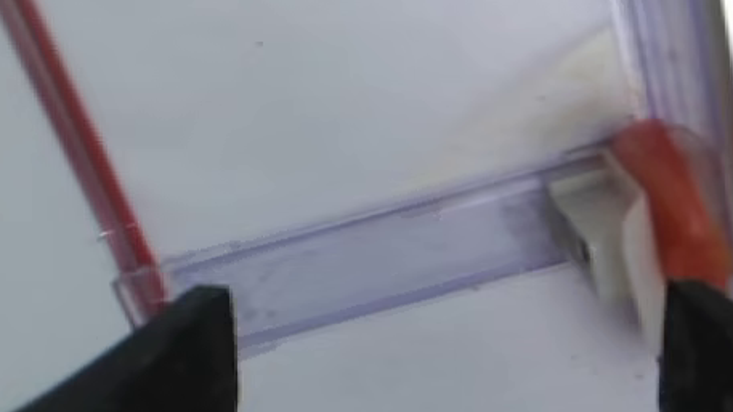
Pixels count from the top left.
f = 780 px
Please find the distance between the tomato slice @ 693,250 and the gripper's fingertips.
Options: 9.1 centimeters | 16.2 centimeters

9.1 centimeters

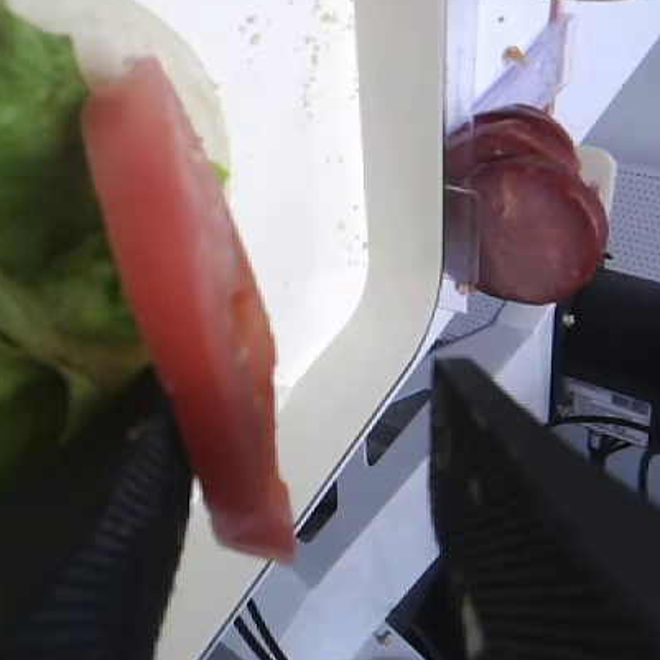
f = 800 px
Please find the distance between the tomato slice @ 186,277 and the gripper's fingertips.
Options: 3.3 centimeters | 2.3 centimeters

3.3 centimeters

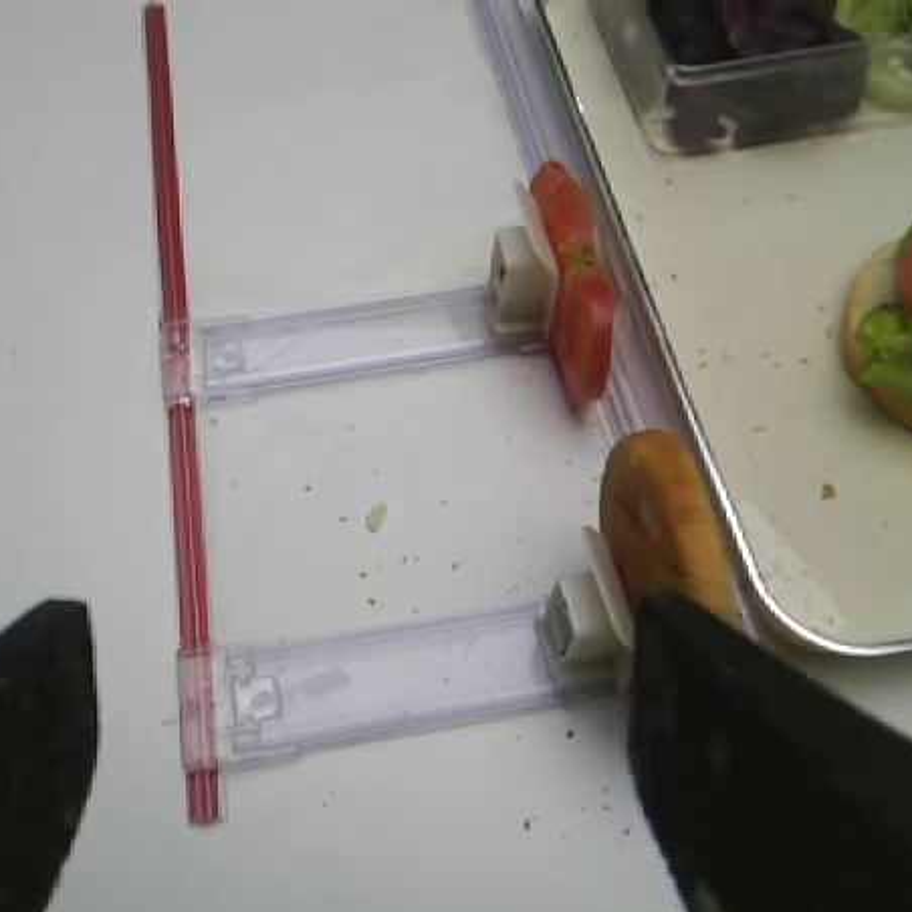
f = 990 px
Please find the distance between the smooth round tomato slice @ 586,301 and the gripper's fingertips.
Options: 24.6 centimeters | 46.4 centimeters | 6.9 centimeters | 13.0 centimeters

24.6 centimeters

